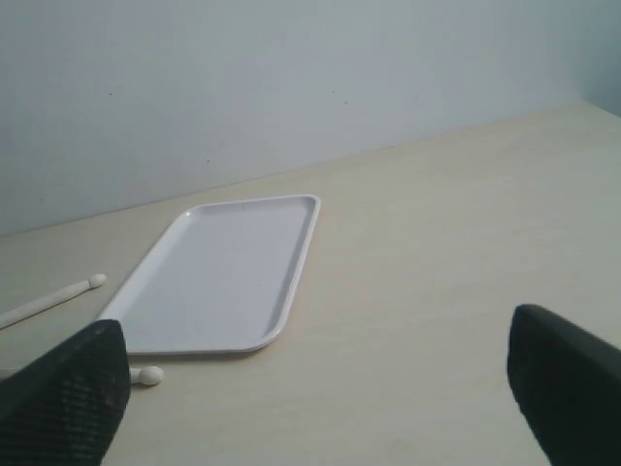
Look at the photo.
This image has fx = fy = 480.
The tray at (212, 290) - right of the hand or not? nope
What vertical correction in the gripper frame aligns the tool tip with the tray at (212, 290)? down 0.169 meters
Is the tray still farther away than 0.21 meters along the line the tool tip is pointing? yep
